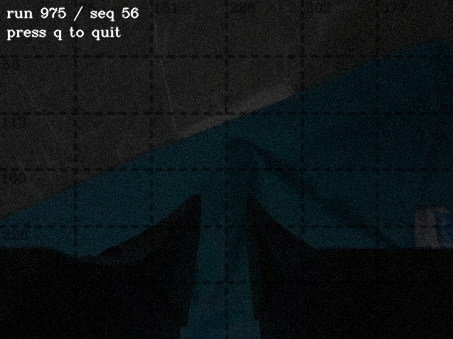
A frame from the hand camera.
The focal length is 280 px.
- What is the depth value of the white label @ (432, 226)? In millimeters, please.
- 166 mm
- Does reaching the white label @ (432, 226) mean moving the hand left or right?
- Right
